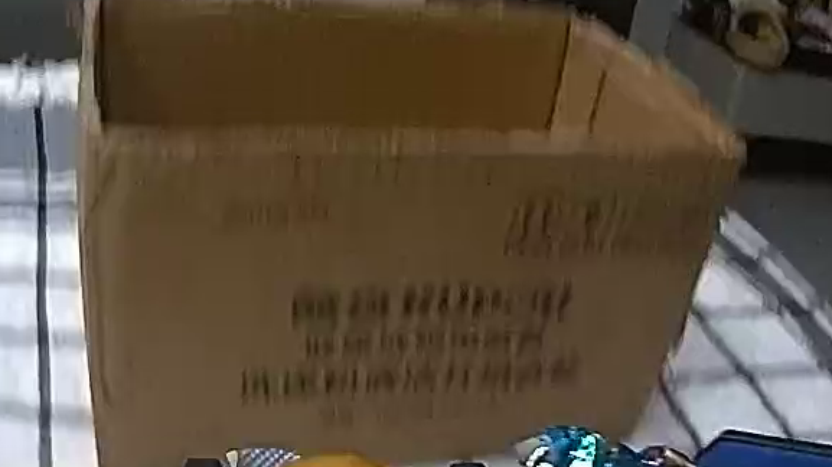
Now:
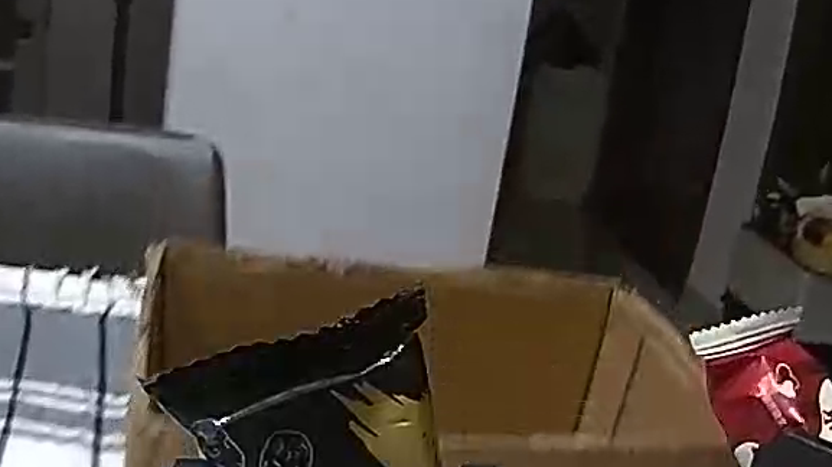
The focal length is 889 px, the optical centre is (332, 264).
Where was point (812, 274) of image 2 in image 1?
[747, 66]
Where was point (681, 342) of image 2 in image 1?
[647, 67]
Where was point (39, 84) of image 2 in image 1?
out of view
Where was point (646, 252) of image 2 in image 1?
hidden
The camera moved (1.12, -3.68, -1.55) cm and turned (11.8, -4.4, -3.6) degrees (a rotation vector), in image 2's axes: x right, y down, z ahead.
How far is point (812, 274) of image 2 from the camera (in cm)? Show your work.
Same point in image 1: (747, 66)
Lens distortion: too large to triangulate
Depth by eye ≈ 209.6 cm
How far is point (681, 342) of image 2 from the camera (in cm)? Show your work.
Same point in image 1: (647, 67)
Lens distortion: too large to triangulate
Depth by eye ≈ 37.5 cm
